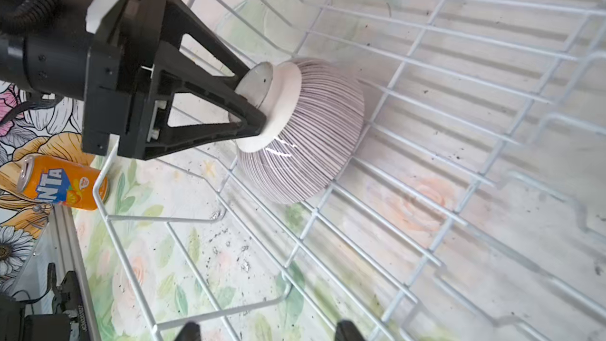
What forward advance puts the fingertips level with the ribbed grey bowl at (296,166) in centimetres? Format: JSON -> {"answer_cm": 12.5}
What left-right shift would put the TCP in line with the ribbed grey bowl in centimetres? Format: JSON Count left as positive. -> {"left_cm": -2.2}
